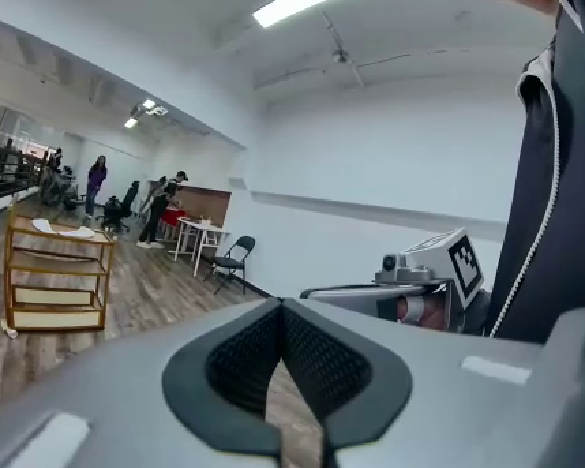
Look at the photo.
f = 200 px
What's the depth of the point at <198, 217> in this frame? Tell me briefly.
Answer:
From where the picture was taken, the point at <198, 217> is about 418.9 centimeters away.
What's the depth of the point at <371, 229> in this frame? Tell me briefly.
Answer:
From where the picture was taken, the point at <371, 229> is about 220.3 centimeters away.
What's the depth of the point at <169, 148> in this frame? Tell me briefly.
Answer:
From where the picture was taken, the point at <169, 148> is about 536.9 centimeters away.
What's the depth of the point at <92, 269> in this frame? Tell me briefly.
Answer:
From where the picture was taken, the point at <92, 269> is about 105.2 centimeters away.
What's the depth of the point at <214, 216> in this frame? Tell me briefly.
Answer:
From where the picture was taken, the point at <214, 216> is about 390.7 centimeters away.
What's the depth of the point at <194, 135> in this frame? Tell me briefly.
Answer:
From where the picture was taken, the point at <194, 135> is about 467.7 centimeters away.
